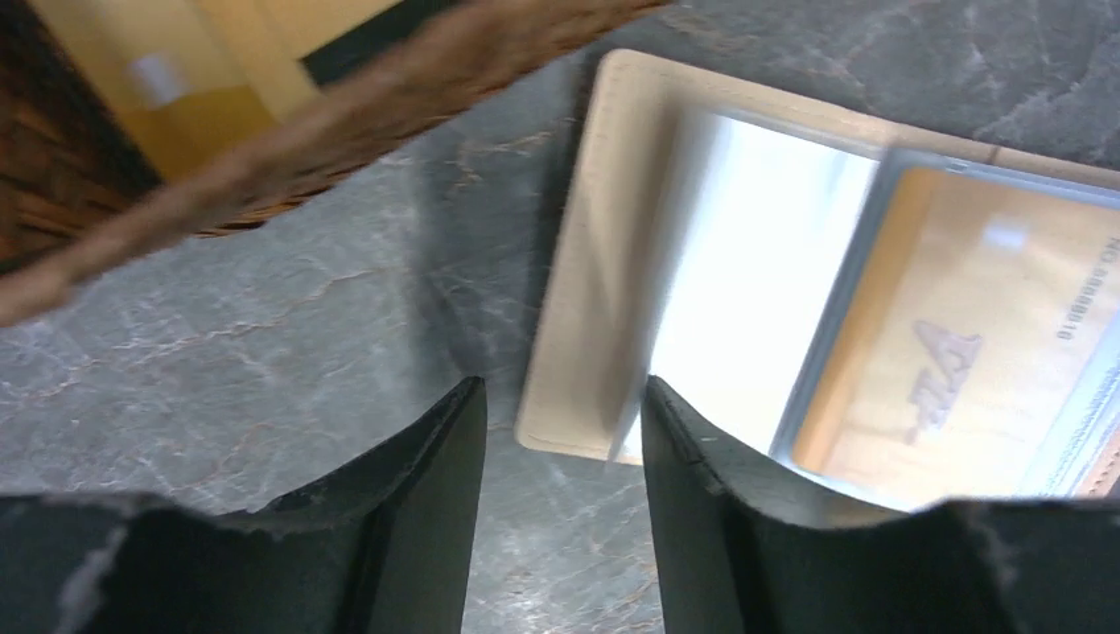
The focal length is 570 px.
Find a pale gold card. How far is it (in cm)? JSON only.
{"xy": [985, 300], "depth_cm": 14.0}
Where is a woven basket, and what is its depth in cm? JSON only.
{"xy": [488, 40], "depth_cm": 5.9}
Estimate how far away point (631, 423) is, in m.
0.16
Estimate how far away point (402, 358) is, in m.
0.15
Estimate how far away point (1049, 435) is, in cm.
15.4
